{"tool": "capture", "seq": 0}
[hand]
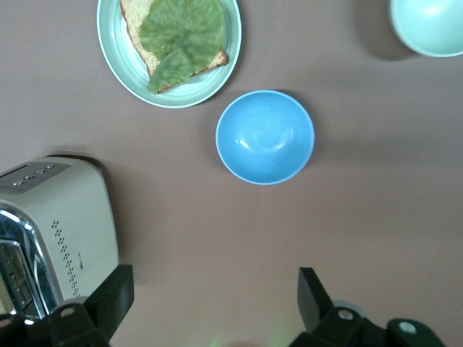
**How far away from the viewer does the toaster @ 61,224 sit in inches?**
15 inches

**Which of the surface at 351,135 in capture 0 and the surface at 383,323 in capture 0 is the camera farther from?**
The surface at 383,323 in capture 0

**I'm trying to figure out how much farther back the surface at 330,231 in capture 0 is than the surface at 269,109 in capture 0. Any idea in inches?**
3 inches

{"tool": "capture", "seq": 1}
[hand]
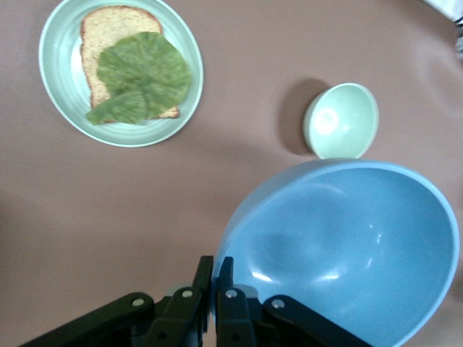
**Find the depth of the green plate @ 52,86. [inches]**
14 inches

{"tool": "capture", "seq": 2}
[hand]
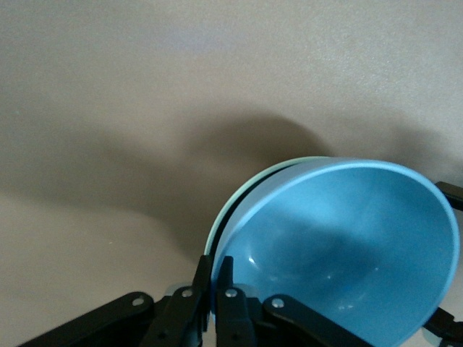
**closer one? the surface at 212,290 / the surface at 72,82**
The surface at 212,290

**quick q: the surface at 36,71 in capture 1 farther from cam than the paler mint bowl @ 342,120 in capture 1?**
No

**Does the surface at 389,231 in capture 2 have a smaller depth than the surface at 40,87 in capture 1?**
Yes

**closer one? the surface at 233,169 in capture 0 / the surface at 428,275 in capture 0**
The surface at 233,169 in capture 0

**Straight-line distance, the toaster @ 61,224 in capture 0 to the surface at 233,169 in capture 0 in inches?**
10 inches

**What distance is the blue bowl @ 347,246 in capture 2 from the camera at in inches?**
8 inches

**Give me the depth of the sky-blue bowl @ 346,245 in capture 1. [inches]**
8 inches

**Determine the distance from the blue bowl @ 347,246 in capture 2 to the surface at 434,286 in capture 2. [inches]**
2 inches

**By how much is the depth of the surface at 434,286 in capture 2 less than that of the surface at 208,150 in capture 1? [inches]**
12 inches

